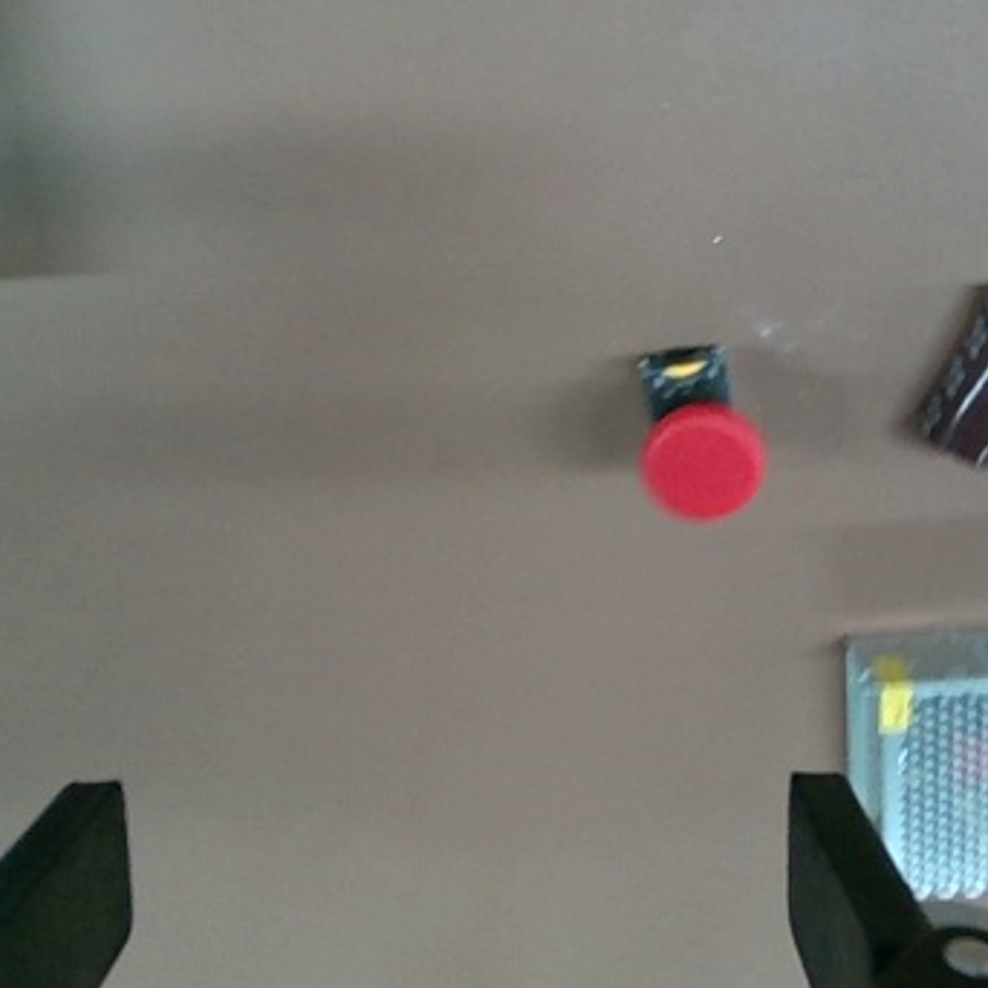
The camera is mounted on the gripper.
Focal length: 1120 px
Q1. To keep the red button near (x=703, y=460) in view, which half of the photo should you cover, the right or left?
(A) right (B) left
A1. B

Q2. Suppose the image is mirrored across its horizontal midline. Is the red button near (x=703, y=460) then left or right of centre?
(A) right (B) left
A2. A

